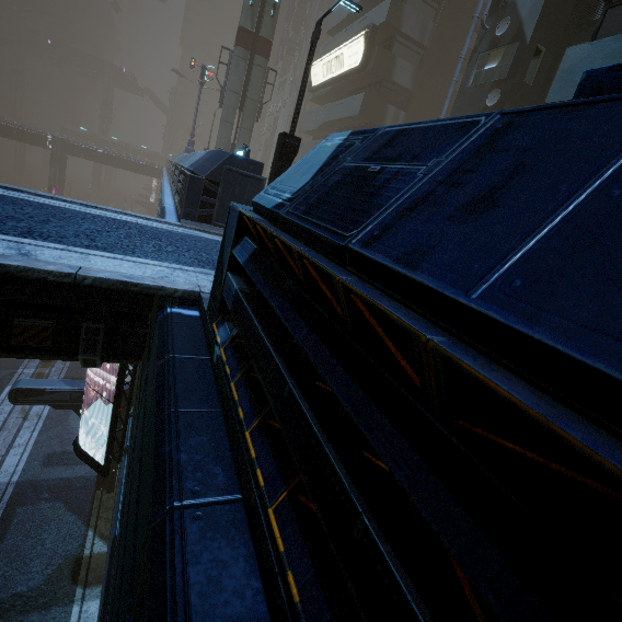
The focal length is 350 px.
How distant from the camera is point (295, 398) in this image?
1.53 meters

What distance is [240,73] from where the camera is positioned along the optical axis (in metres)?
21.7

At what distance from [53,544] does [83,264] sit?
1368cm

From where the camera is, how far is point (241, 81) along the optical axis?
21.9 metres

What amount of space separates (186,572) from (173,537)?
0.17m

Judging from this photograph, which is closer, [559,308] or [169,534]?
[559,308]

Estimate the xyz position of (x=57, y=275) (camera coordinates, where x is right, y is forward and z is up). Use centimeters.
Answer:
(-259, 366, 37)

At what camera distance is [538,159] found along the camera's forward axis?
43.2 inches

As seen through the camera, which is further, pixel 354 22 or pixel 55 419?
pixel 354 22

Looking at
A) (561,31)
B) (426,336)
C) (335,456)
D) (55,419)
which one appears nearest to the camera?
(426,336)

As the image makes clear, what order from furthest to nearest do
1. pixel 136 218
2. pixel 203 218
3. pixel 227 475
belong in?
1. pixel 203 218
2. pixel 136 218
3. pixel 227 475

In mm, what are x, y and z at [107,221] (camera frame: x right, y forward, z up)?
(-3735, 6512, 1659)

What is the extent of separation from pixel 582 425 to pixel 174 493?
185 cm

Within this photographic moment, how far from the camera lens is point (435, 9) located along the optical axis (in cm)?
2382

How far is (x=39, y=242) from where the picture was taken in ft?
14.3

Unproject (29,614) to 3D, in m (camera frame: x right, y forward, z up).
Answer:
(-8.21, 10.91, -8.83)

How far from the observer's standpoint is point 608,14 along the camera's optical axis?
9.00 meters

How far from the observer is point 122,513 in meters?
5.21

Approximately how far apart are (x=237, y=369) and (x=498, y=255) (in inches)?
77.0

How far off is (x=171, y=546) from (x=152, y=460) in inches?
25.3

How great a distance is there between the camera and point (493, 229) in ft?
3.27

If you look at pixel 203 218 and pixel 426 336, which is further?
pixel 203 218

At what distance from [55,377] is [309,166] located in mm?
23832
